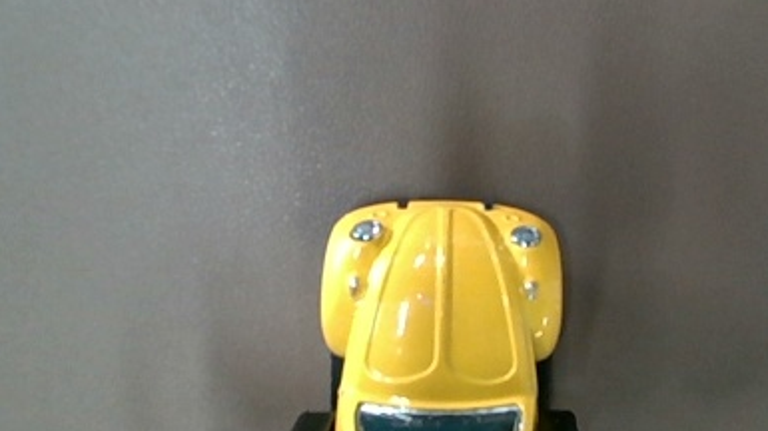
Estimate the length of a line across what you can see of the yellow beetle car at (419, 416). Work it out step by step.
Actual size ≈ 3.6 cm
Opposite edges: (336, 416), (535, 416)
Apparent size = 535 − 336 = 199 px
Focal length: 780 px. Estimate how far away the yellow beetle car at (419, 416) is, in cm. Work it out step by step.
Distance from the camera = focal length × actual size ÷ apparent size = 780 × 3.6 ÷ 199 = 14.1 cm
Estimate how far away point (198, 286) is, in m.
0.17
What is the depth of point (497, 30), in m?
0.16
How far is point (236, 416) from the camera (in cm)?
16.8
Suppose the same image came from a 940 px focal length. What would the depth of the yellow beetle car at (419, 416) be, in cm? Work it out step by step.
Distance from the camera = focal length × actual size ÷ apparent size = 940 × 3.6 ÷ 199 = 17.0 cm
